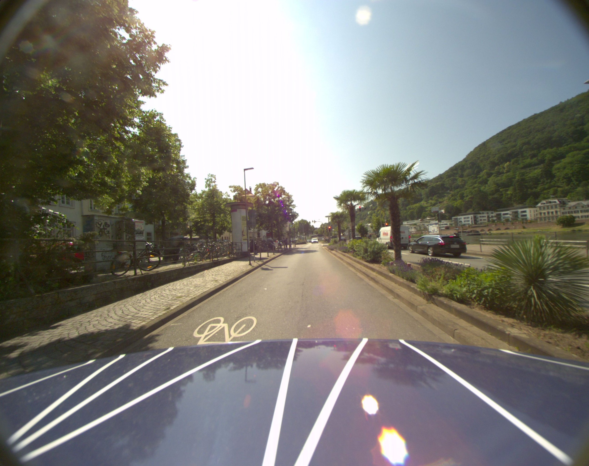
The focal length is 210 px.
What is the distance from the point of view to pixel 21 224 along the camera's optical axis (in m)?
4.77

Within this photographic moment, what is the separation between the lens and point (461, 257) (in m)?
13.6

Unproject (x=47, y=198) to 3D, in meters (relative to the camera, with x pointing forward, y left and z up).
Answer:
(7.94, 9.53, 1.41)

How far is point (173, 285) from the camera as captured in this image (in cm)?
725

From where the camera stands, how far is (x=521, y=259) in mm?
3167

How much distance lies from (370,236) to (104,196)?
4196 centimetres

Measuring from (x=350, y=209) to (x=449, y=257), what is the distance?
798cm

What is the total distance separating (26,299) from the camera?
12.6 ft

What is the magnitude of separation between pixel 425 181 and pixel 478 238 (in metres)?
17.3

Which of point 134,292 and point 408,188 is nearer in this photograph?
point 134,292

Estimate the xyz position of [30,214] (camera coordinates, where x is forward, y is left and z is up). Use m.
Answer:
(4.56, 5.85, 0.45)

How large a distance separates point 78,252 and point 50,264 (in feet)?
1.65

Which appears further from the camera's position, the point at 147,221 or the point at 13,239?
the point at 147,221

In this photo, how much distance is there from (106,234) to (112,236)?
9.4 inches

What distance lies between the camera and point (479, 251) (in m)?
15.9

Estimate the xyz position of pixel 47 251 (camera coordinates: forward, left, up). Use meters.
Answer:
(4.47, 5.36, -0.35)

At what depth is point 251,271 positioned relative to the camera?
9.96 metres

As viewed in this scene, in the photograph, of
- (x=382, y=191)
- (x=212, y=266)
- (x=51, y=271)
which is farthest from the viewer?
(x=212, y=266)

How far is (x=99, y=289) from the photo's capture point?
16.6 ft

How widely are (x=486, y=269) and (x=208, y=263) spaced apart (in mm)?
11330

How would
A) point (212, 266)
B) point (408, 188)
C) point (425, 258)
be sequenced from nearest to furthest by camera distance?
point (408, 188)
point (212, 266)
point (425, 258)

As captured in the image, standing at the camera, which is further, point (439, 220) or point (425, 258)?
point (439, 220)

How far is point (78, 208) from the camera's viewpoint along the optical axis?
2042 centimetres
